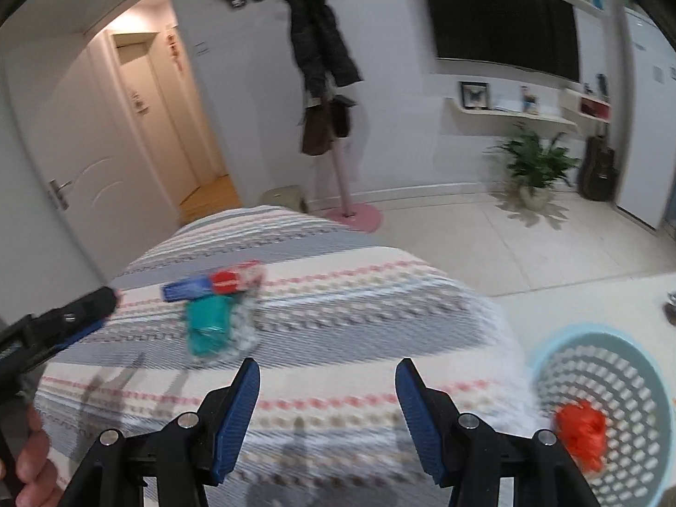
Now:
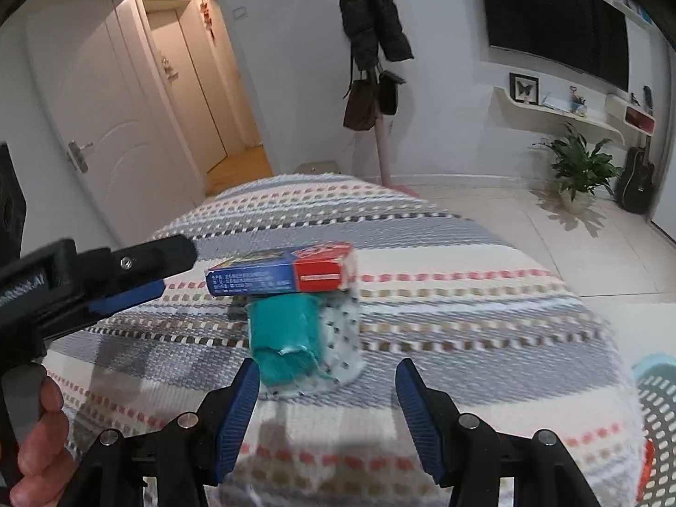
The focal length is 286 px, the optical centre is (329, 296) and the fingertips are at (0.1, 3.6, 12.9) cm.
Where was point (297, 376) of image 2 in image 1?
[216, 349]
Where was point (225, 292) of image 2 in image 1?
[173, 299]
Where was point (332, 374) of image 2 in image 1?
[237, 347]
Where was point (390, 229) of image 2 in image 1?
[293, 246]
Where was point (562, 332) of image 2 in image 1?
[422, 306]
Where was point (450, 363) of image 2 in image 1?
[320, 335]
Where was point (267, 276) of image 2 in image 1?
[196, 286]
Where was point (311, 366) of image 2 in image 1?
[223, 341]
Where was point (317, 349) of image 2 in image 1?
[225, 330]
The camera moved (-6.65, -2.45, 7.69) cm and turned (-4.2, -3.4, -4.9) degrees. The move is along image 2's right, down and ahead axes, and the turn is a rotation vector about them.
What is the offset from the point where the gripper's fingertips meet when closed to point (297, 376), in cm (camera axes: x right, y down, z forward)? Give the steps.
Same point in image 1: (216, 349)
Lens distortion: too large to triangulate
Depth by eye ≈ 14.6 cm
Right of the camera = (x - centre x) * depth / focal length = (297 - 329) * 14.6 / 286 = -1.6 cm
Down from the camera = (y - centre y) * depth / focal length = (376 - 296) * 14.6 / 286 = 4.1 cm
Offset = (right, down, depth) - fingertips = (-1.6, 4.1, 14.6) - (0.1, 3.6, 12.9) = (-1.7, 0.5, 1.7) cm
If I closed now, would that point be between the fingertips? maybe
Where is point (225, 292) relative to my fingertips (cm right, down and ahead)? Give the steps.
Same point in image 1: (173, 299)
Lens distortion: too large to triangulate
Depth by eye ≈ 16.8 cm
Right of the camera ≈ -6.4 cm
Down from the camera ≈ -0.3 cm
Offset = (right, down, depth) - fingertips = (-6.4, -0.3, 16.8) - (0.1, 3.6, 12.9) = (-6.5, -3.9, 3.9) cm
If I closed now, would that point be between the fingertips? no
